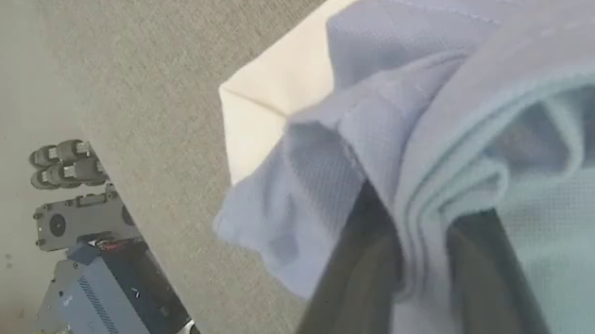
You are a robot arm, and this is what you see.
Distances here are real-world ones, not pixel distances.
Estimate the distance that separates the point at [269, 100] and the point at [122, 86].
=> 8.7 centimeters.
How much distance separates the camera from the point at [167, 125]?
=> 21.9 centimeters.
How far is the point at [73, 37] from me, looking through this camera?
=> 25.0 centimeters.
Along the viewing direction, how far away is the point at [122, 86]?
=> 23.3 centimeters.
